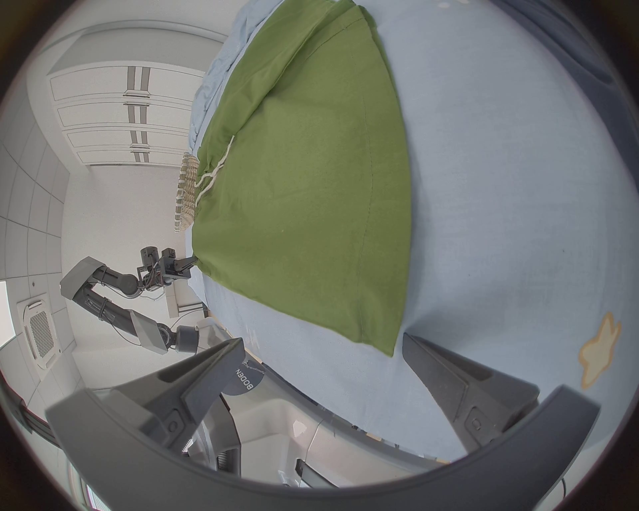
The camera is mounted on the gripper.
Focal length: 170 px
- does the spot at (x=185, y=299) exceed 460 centimetres in distance from the camera
(Y/N)
- N
- I'd like the distance from the camera to the spot at (x=399, y=238). (in cm)
- 8.2 centimetres
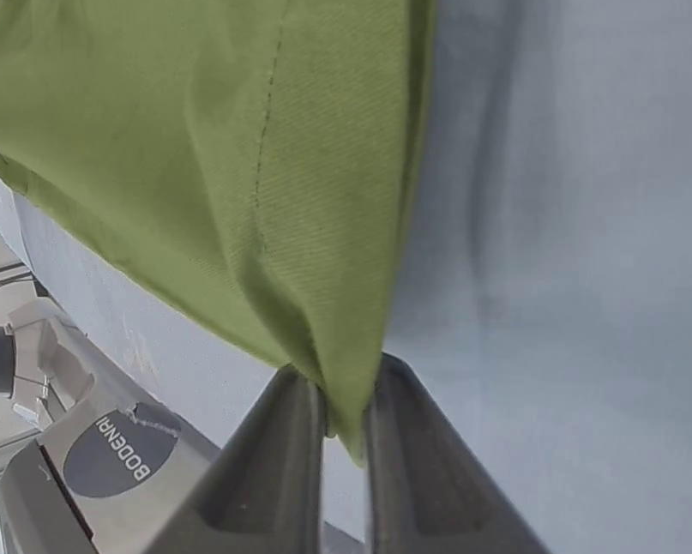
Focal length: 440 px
- does the spot at (x=511, y=49) exceed 5 centimetres in distance from the camera
(Y/N)
- Y
- I'd like the distance from the camera to the spot at (x=502, y=103). (in cm)
- 7.1 centimetres
